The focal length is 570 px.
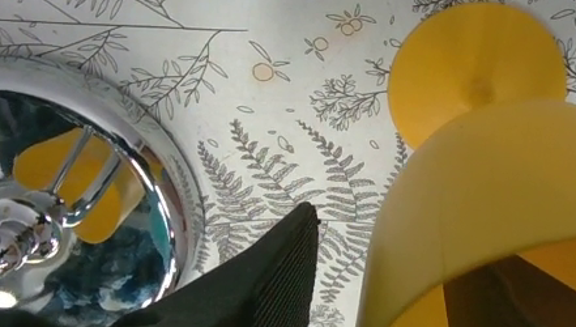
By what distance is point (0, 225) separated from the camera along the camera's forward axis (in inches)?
10.62

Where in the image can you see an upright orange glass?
[554,219]

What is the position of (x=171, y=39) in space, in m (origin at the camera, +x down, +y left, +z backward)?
(-0.051, 0.047, -0.244)

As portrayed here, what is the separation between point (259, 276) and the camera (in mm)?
96

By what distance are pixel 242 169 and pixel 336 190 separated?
0.144 ft

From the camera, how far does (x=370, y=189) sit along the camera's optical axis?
0.849 feet

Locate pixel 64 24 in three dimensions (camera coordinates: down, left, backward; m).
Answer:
(-0.058, 0.091, -0.249)

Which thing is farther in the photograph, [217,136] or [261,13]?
[217,136]

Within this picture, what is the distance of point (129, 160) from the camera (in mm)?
252

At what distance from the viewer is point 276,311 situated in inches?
3.72

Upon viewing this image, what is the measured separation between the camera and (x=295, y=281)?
114mm

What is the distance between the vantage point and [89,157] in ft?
0.83

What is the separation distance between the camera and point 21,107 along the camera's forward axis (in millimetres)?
248

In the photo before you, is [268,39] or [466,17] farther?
[268,39]

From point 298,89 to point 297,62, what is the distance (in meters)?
0.01

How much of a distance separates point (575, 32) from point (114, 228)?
21.5cm

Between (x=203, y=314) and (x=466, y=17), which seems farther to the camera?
(x=466, y=17)

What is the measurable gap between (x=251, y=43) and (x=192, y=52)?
0.03 m
